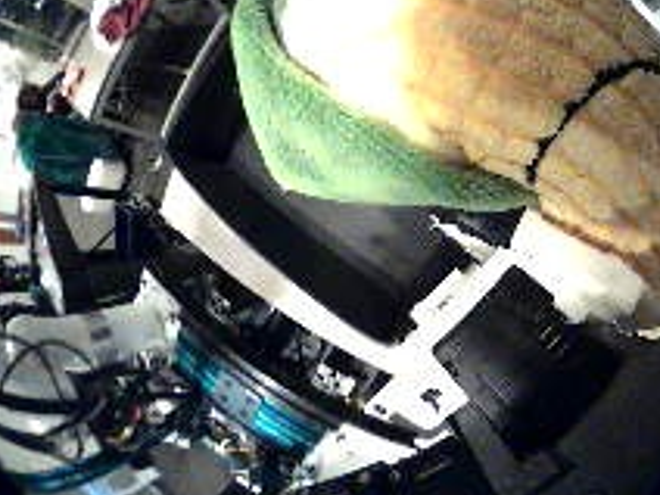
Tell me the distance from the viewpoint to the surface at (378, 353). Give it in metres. Its depth is about 0.364 metres.
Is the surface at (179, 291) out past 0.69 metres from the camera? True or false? false
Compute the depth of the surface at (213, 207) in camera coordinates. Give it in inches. It's roughly 10.2 inches from the lens.
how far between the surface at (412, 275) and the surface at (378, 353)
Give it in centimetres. Straight line: 14.1 centimetres.
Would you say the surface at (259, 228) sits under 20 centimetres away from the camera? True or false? false
